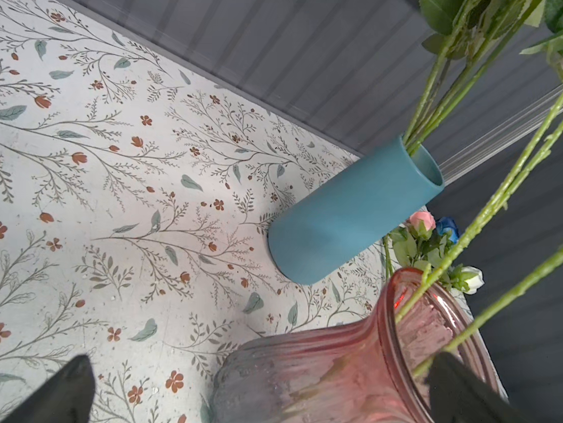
jaw tips to the pink vase near (313,389) forward along the approach axis: 0.090 m.
jaw tips to the blue vase near (323,231) forward along the approach axis: 0.269 m.
the blue vase near (323,231) left/right from fingers: Right by 0.074 m.
the pink vase near (313,389) horizontal side vs hand: Right.
